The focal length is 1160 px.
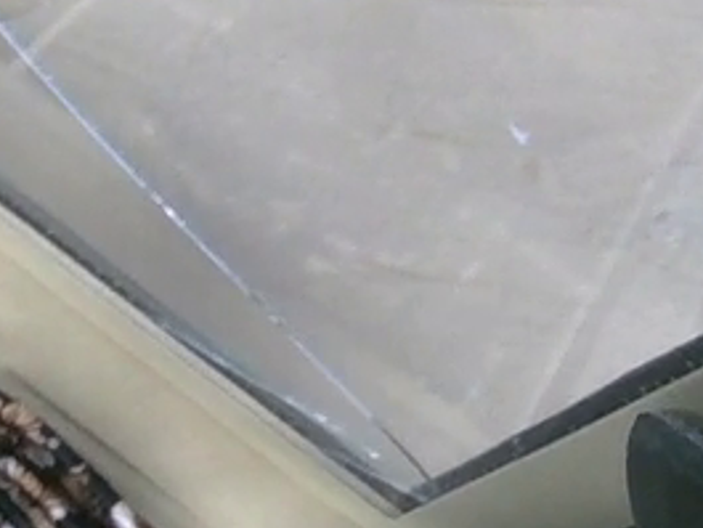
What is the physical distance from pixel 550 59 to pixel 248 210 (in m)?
0.11

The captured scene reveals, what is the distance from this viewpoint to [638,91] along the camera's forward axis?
0.37 metres

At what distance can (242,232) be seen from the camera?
1.103 ft

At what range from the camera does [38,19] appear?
1.121ft

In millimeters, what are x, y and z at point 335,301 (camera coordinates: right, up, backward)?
(-5, -11, -335)

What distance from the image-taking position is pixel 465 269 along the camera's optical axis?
13.60 inches

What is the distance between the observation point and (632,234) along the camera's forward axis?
1.173 feet

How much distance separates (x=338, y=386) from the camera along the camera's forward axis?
1.079 feet

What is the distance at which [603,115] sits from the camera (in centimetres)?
36.7

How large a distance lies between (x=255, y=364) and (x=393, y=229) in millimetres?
58

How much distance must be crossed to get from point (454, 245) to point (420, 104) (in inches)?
1.79

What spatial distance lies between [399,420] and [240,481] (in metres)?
0.08

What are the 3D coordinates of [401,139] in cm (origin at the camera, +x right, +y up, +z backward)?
(1.5, 3.7, -35.3)

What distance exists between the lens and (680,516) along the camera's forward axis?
0.430ft

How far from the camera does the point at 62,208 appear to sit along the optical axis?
32.7 cm

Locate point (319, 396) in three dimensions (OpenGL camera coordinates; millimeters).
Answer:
(-9, -38, -327)

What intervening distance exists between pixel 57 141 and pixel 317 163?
7.6 centimetres
